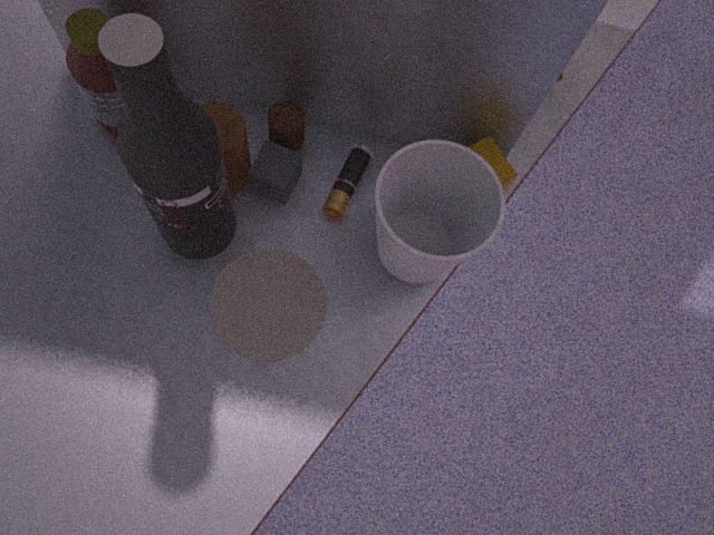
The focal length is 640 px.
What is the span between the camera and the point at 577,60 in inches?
23.95

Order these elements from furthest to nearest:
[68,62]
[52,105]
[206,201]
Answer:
[52,105] → [68,62] → [206,201]

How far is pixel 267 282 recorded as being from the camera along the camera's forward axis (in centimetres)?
50.5

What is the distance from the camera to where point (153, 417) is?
1.537 feet

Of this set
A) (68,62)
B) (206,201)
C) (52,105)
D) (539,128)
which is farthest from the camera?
(539,128)

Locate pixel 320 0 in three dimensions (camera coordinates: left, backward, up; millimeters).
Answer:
(24, -423, 177)

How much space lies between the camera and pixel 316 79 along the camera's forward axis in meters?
0.506

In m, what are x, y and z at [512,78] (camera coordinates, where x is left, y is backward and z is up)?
(-0.111, -0.455, 0.135)

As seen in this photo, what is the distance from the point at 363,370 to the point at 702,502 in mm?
923

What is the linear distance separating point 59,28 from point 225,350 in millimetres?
294

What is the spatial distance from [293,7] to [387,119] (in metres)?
0.135

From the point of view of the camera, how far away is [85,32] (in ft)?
1.453

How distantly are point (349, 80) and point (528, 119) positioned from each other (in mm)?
144

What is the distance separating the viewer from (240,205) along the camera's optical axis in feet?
1.733

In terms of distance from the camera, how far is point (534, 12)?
1.291 feet

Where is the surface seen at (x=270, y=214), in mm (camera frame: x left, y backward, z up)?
(72, -528, 44)

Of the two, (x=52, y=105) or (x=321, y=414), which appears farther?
(x=52, y=105)

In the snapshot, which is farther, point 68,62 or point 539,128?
point 539,128

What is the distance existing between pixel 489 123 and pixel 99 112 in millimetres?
310

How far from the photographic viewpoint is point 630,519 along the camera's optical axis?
3.584ft

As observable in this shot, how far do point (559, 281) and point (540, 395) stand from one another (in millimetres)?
224

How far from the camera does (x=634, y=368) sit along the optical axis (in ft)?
3.872
